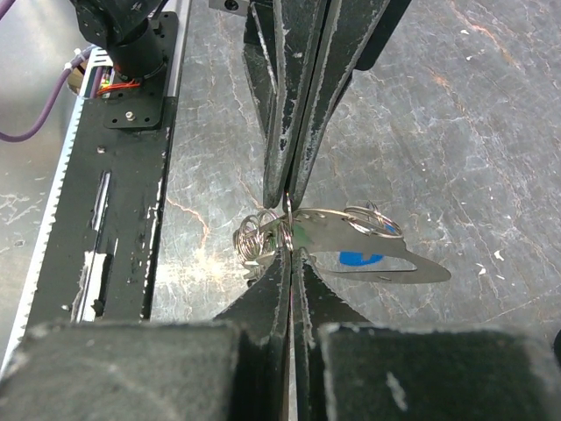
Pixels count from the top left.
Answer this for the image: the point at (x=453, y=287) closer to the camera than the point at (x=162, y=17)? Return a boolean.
True
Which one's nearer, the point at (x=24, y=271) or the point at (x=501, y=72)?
The point at (x=24, y=271)
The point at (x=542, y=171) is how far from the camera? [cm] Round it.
Around 41cm
